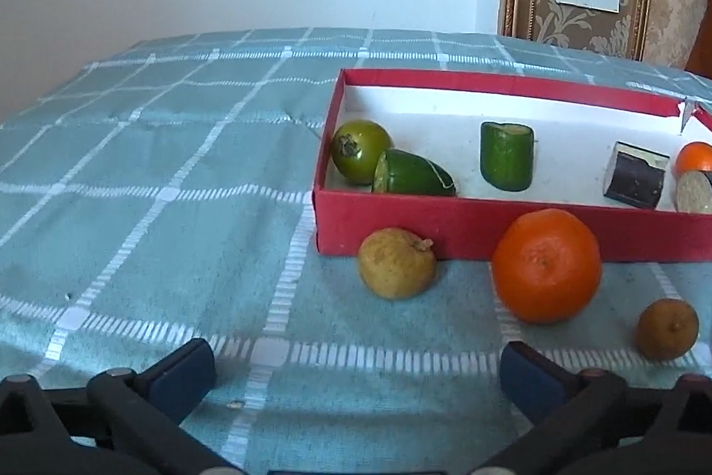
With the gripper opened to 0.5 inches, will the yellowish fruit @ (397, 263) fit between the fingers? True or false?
False
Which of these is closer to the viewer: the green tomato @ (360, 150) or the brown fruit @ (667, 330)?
brown fruit
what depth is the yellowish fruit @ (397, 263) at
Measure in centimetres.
17.1
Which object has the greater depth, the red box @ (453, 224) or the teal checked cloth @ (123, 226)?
teal checked cloth
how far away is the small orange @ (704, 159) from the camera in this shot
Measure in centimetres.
24.0
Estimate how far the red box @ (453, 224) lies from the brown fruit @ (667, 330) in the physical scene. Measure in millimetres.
97
